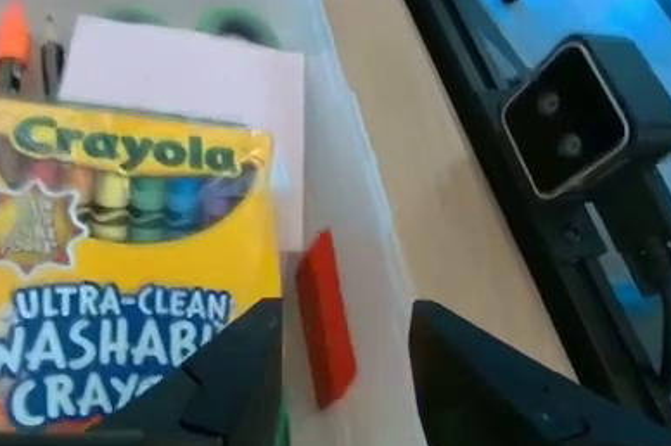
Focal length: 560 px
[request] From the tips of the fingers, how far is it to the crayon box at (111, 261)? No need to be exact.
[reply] approximately 5 centimeters
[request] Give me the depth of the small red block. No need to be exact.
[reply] approximately 16 centimeters
